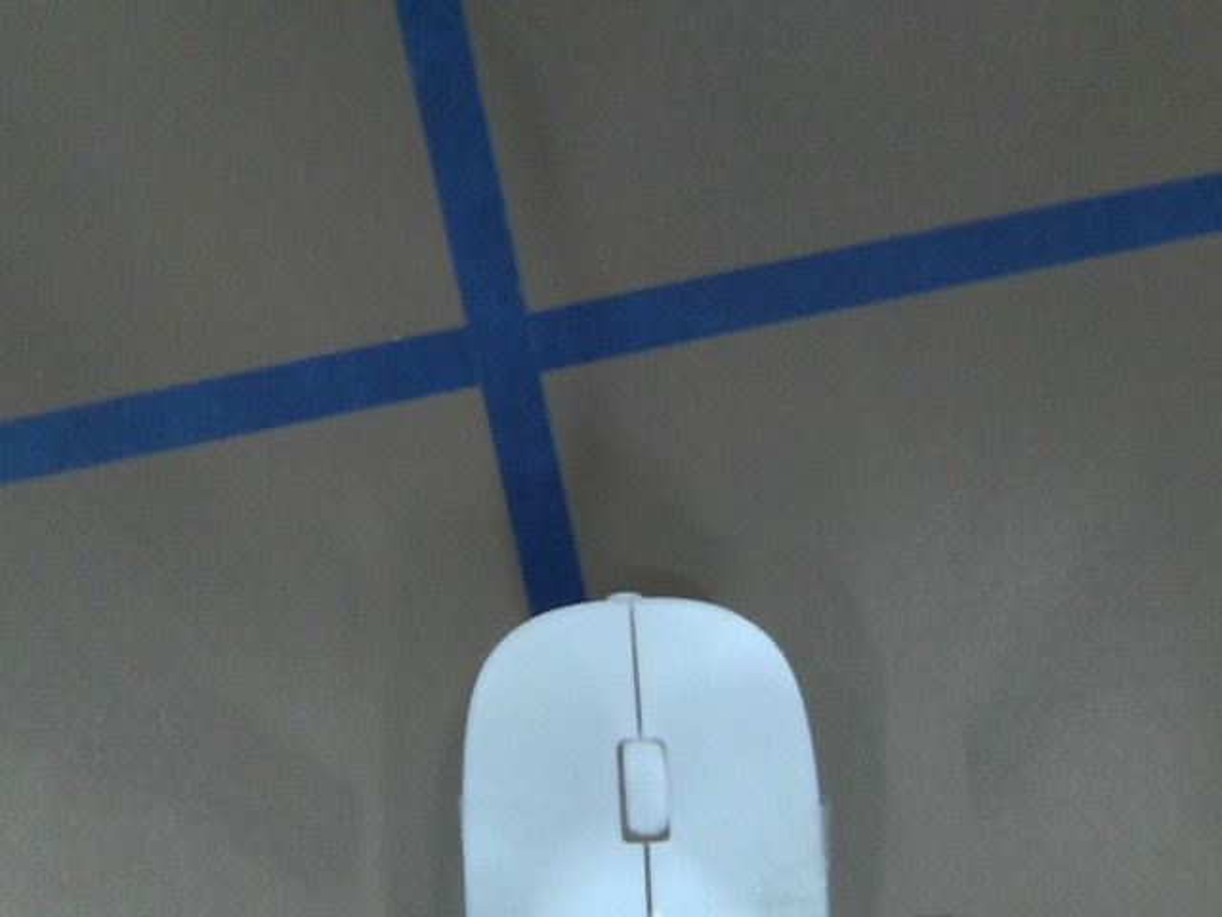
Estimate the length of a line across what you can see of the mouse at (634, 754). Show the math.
Real span: about 5.5 cm
Edge pixels: (464, 754), (814, 754)
Span in the image = 814 - 464 = 350 px
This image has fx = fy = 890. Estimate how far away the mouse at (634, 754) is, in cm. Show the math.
Distance from the camera = focal length * real span / span in the image = 890 * 5.5 / 350 = 14.0 cm
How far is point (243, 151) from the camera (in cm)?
14.0
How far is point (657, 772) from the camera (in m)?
0.14
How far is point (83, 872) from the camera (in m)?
0.16
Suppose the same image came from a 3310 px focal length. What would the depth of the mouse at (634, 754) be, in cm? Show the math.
Distance from the camera = focal length * real span / span in the image = 3310 * 5.5 / 350 = 52.0 cm
